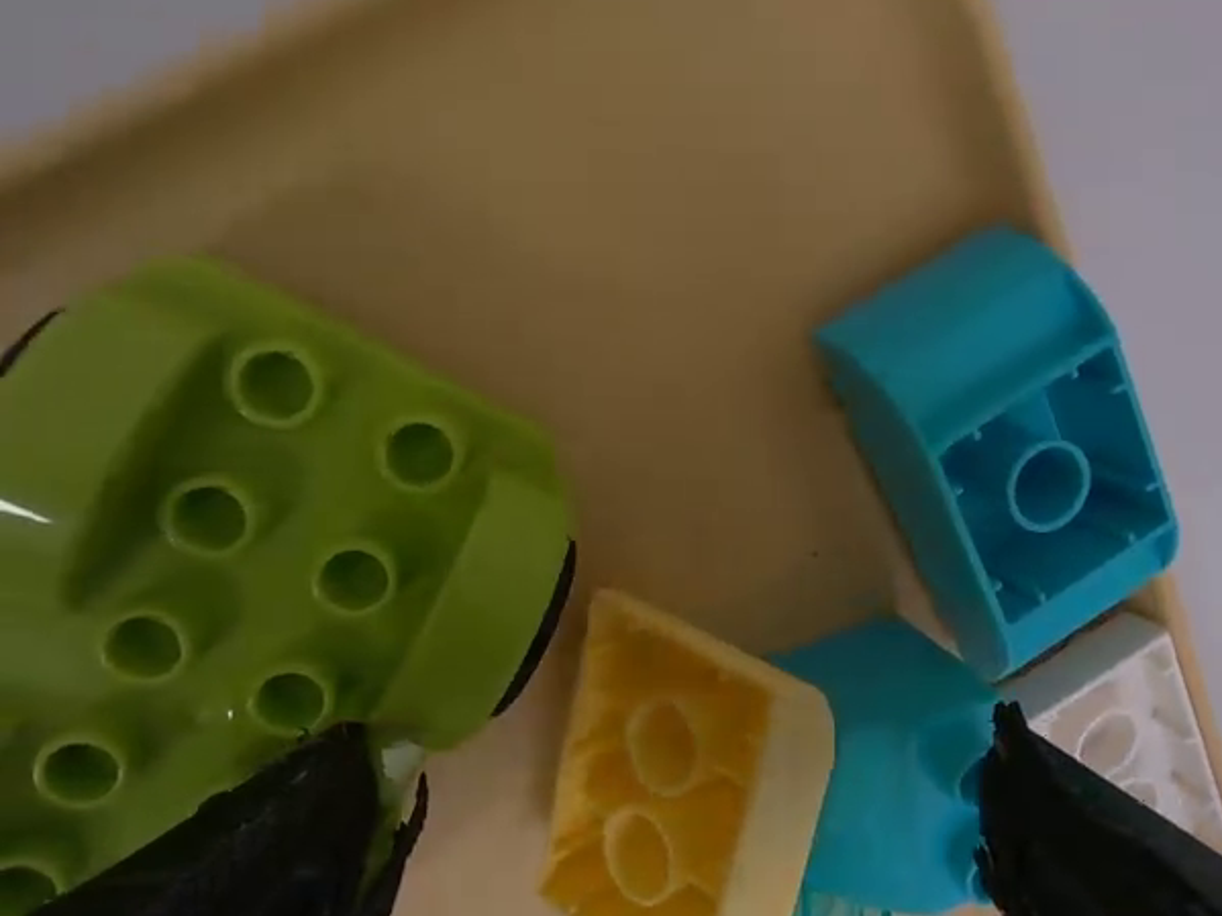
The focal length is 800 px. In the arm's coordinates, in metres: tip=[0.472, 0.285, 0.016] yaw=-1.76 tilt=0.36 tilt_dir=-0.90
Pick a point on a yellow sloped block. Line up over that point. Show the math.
Yellow sloped block: pixel (684, 770)
Where the gripper would land: (650, 722)
Error right in the picture ≈ 0.004 m
Error up in the picture ≈ -0.006 m
Picture right, in the arm's axes = (cos(yaw), sin(yaw)) = (cos(-1.76), sin(-1.76)) = (-0.188, -0.982)
Picture up, in the arm's axes = (-sin(yaw), cos(yaw)) = (0.982, -0.188)
Move = error right × picture right + error up × picture up = 0.004 × (-0.188, -0.982) + (-0.006) × (0.982, -0.188) = (-0.007, -0.003) m
Target = tip + move = (0.472, 0.285) + (-0.007, -0.003) = (0.465, 0.282) m
Length of the move = √((-0.007)² + (-0.003)²) = 0.008 m
Lined up before the move (within 0.02 m)? 0.008 < 0.02, so yes
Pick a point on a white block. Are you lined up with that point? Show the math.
White block: pixel (1133, 731)
Where the gripper would land: (650, 722)
Error right in the picture ≈ 0.089 m
Error up in the picture ≈ -0.018 m
Picture right, in the arm's axes = (cos(yaw), sin(yaw)) = (cos(-1.76), sin(-1.76)) = (-0.188, -0.982)
Picture up, in the arm's axes = (-sin(yaw), cos(yaw)) = (0.982, -0.188)
Move = error right × picture right + error up × picture up = 0.089 × (-0.188, -0.982) + (-0.018) × (0.982, -0.188) = (-0.034, -0.084) m
Target = tip + move = (0.472, 0.285) + (-0.034, -0.084) = (0.438, 0.201) m
Length of the move = √((-0.034)² + (-0.084)²) = 0.091 m
Lined up (within 0.02 m)? 0.091 ≥ 0.02, so no
